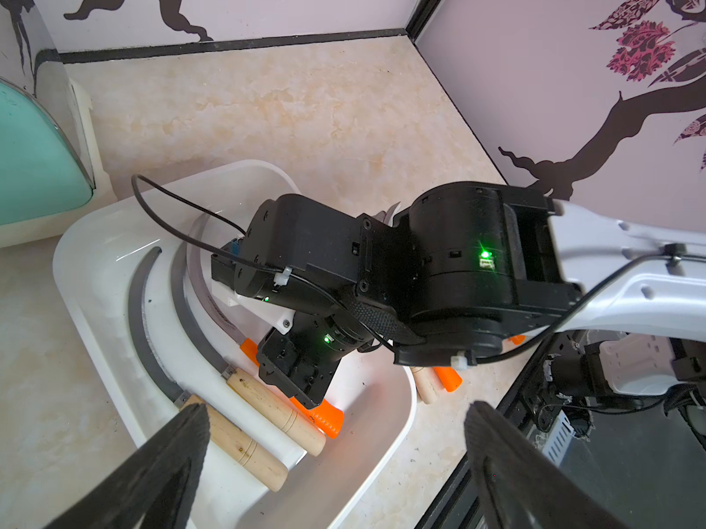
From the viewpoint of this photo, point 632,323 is 6.6 inches away.
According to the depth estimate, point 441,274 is 6.3 inches from the camera.
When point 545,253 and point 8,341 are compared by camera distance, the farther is point 8,341.
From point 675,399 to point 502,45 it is 27.1 inches.
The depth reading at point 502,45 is 26.9 inches.
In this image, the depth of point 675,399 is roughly 16.0 inches.
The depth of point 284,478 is 12.1 inches.
